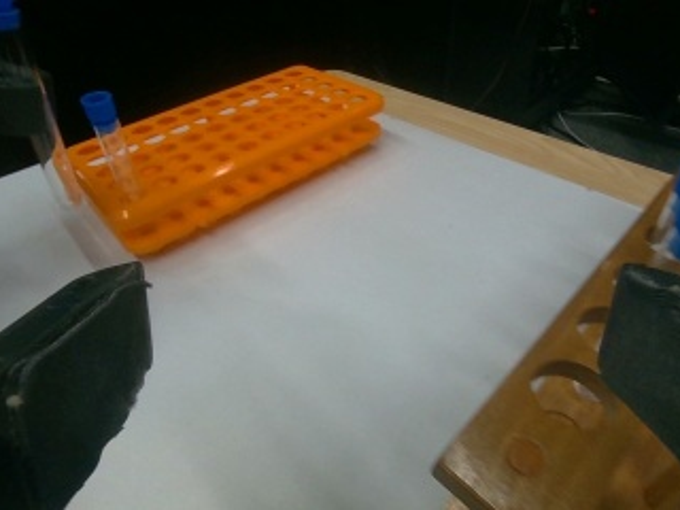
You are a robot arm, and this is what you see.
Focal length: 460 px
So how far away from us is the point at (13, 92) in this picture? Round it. 20cm
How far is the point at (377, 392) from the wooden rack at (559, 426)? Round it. 12cm
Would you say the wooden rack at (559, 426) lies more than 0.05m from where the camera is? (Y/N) Y
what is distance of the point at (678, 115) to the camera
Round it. 172cm
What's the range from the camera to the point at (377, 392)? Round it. 24cm
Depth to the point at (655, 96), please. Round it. 145cm
